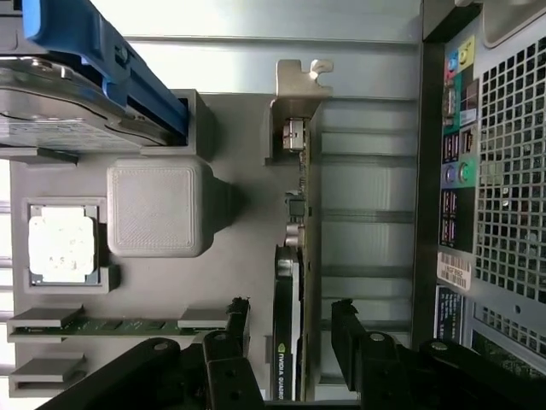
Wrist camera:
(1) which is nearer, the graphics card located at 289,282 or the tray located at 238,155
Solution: graphics card
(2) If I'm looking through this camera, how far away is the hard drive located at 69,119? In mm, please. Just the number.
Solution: 131
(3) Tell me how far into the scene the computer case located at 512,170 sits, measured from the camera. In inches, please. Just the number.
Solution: 6.1
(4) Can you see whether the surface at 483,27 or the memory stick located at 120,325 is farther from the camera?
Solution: memory stick located at 120,325
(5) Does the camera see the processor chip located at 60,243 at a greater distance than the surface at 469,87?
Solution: yes
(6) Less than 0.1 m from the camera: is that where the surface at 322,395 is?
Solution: no
